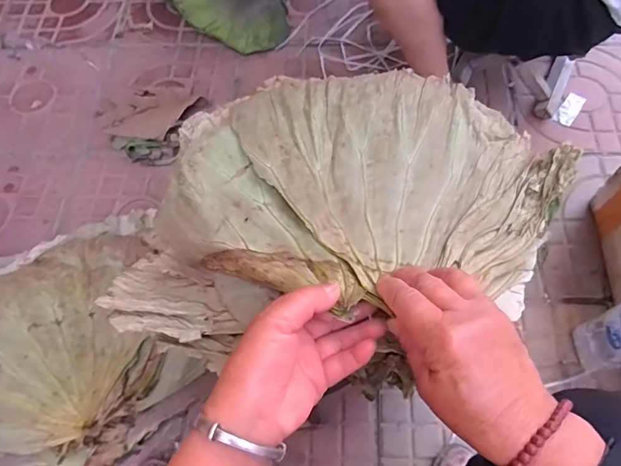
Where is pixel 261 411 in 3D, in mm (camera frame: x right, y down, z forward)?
(-30, 111, 278)

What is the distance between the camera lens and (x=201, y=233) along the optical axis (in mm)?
405

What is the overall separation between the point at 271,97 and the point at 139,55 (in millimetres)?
771

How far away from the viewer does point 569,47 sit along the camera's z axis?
0.727 meters

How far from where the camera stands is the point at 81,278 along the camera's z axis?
0.730 m

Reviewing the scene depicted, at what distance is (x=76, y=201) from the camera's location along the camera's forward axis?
0.944 meters

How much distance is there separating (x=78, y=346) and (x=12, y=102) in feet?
2.377

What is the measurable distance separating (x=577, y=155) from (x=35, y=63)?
121.9cm

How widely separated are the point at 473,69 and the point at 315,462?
85.3 cm

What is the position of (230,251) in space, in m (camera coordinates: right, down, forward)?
(-0.067, 0.016, 0.379)

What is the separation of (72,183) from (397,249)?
820 millimetres

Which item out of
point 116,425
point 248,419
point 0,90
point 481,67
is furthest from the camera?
point 0,90

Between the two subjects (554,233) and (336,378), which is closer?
(336,378)

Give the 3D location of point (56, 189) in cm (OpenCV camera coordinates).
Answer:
(-53.0, -9.2, 96.4)

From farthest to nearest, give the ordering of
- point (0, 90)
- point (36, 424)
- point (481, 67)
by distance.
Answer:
point (0, 90), point (481, 67), point (36, 424)

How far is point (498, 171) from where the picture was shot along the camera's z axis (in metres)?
0.456

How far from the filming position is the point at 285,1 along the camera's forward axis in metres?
1.120

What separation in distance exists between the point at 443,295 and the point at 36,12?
1362mm

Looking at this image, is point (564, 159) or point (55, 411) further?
point (55, 411)

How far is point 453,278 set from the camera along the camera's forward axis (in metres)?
0.306

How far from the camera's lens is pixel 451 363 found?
25.4cm

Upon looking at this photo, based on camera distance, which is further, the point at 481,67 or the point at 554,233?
the point at 481,67

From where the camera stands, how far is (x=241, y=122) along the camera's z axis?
18.85 inches
